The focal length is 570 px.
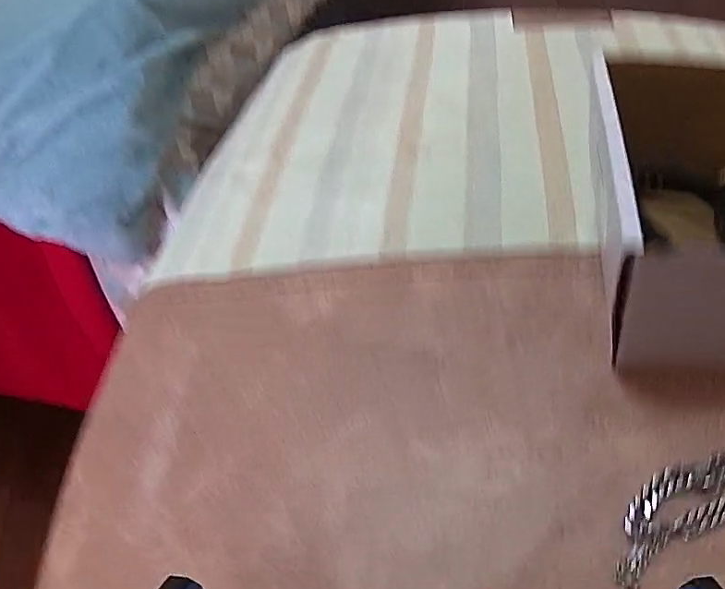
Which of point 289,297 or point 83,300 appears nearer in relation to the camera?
point 289,297

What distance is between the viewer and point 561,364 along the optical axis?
211 mm

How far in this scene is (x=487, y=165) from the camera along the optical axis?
292 millimetres

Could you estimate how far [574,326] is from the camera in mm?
220

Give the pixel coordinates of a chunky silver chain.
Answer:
(705, 501)

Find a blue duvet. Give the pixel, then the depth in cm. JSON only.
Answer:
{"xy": [46, 103], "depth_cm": 33.1}

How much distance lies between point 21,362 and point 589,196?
0.613 m

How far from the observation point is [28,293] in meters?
0.464

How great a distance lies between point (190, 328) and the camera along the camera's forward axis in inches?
11.01

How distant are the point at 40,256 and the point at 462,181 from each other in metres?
0.344

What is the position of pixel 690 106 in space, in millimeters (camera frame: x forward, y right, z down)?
(222, 145, -95)

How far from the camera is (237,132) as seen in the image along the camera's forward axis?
384 millimetres

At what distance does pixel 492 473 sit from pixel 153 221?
321mm

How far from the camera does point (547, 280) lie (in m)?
0.237

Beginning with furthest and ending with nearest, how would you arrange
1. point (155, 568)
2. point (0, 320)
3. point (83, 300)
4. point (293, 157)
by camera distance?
point (0, 320), point (83, 300), point (293, 157), point (155, 568)

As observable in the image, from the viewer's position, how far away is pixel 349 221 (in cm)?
29.2

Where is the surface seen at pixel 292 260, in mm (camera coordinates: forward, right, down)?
(286, -35, -18)

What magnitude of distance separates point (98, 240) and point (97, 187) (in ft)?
0.130

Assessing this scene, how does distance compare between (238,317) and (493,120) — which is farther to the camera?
(493,120)
